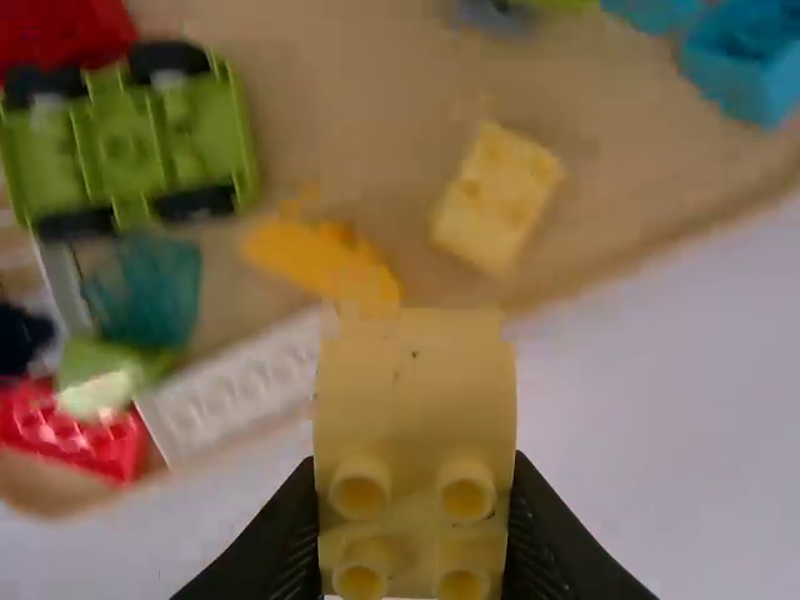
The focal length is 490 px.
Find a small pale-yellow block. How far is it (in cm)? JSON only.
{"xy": [498, 198], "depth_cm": 16.9}
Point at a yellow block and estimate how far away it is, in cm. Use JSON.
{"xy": [413, 413], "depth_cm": 7.7}
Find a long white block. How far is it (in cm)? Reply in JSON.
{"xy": [238, 388], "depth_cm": 19.4}
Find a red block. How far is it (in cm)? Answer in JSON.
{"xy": [75, 431], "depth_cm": 19.8}
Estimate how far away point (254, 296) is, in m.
0.20
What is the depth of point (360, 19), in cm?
18.6
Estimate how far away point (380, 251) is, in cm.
19.6
